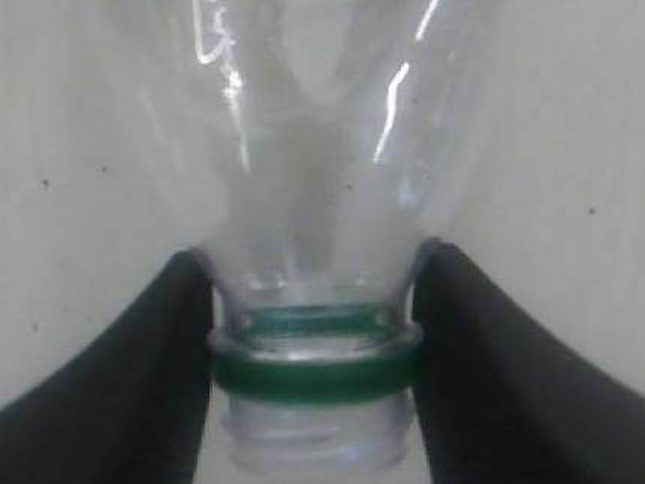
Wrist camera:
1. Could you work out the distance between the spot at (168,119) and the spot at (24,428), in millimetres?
approximately 78 millimetres
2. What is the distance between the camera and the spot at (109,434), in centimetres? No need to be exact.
approximately 7 centimetres
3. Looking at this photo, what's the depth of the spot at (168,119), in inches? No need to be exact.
approximately 6 inches
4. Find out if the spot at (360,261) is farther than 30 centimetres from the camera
no
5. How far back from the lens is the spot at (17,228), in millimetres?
approximately 148 millimetres
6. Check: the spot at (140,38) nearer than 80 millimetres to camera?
no
